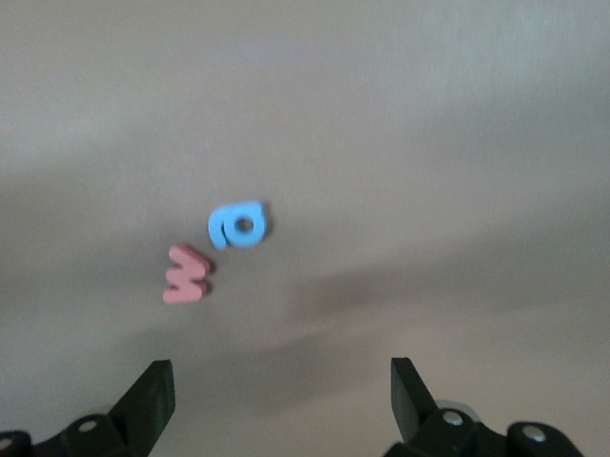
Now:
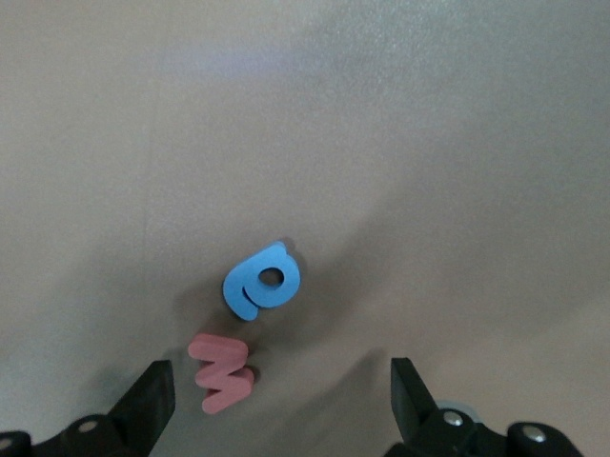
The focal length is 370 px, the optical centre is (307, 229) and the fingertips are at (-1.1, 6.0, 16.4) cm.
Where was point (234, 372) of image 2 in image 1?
[194, 281]
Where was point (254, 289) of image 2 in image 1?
[230, 229]
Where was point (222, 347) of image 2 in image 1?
[191, 260]
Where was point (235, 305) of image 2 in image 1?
[213, 234]
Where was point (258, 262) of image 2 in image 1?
[238, 210]
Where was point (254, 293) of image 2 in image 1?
[228, 231]
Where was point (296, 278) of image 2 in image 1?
[262, 232]
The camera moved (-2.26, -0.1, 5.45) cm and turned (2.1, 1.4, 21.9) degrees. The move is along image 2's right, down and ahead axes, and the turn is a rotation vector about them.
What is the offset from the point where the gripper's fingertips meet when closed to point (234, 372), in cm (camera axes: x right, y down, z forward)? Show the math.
Same point in image 1: (194, 281)
Lens distortion: small
Without the rotation = (194, 281) rotated by (-2.1, -1.4, -21.9) degrees = (214, 336)
Disparity in y = 336 - 372 = -36 px
Pixels from centre = 336 - 229 = 107 px
Depth = (focal length · move down - pixels from centre · move ahead) / disparity = (370 · (-0.1) - 107 · 5.45) / (-36) = (-37 - 583.15) / (-36) = -620.15 / (-36) = 17.2 cm
Right of the camera = (x - centre x) · depth / focal length = (234 - 307) · 17.2 / 370 = -3.4 cm
Down from the camera = (y - centre y) · depth / focal length = (372 - 229) · 17.2 / 370 = 6.6 cm
From the fingertips = (right, down, depth) - fingertips = (-3.4, 6.6, 17.2) - (-1.1, 6.0, 16.4) = (-2.3, 0.6, 0.8) cm
Would the fingertips close on that exact spot? maybe
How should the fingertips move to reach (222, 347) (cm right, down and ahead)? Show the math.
Same point in image 1: (191, 260)
Lens distortion: small, but the point shifts too little to triangulate reliably
Depth by eye ≈ 15.8 cm
Right of the camera = (x - centre x) · depth / focal length = (222 - 307) · 15.8 / 370 = -3.6 cm
Down from the camera = (y - centre y) · depth / focal length = (347 - 229) · 15.8 / 370 = 5.0 cm
From the fingertips = (right, down, depth) - fingertips = (-3.6, 5.0, 15.8) - (-1.1, 6.0, 16.4) = (-2.5, -1.0, -0.6) cm
Would the fingertips close on that exact spot? maybe
